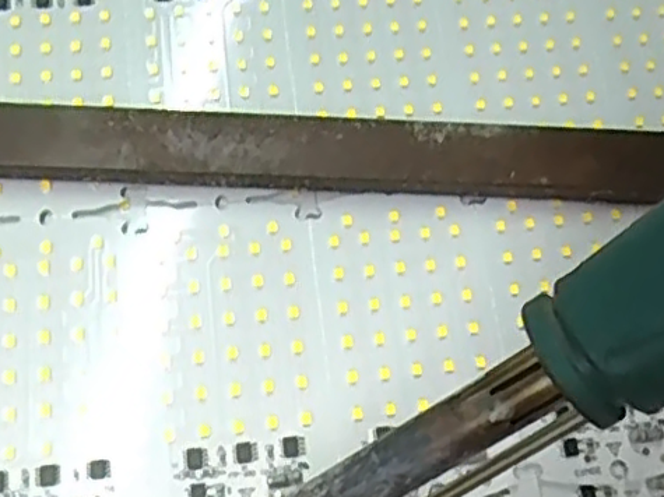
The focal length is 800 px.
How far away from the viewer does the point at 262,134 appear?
231mm

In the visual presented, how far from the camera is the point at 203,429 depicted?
0.212 metres

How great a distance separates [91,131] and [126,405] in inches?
3.04

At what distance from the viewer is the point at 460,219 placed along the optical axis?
238mm

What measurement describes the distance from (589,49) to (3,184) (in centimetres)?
18.6

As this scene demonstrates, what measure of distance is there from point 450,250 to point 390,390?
1.79 inches

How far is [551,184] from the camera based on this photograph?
9.20 inches

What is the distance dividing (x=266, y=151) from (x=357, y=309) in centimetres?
5.2

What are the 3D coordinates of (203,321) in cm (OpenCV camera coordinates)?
(-3.6, 2.0, 22.3)

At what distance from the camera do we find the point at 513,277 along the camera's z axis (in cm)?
23.3

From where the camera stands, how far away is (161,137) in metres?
0.228

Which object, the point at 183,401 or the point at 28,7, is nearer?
the point at 183,401

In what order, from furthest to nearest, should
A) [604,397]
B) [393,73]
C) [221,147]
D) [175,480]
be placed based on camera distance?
[393,73], [221,147], [175,480], [604,397]

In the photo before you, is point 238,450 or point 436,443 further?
point 238,450

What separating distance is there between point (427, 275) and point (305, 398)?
5.0cm

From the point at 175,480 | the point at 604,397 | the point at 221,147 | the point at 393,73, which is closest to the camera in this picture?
the point at 604,397

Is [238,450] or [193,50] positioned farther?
[193,50]

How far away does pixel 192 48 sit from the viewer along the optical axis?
0.249 m

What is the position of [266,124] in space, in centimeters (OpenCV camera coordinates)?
(-1.9, -3.6, 23.2)

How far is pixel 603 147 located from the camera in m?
0.240

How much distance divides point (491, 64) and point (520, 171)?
0.042 meters

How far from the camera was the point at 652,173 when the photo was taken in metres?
0.238

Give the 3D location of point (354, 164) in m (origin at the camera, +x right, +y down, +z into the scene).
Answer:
(0.006, -0.024, 0.230)
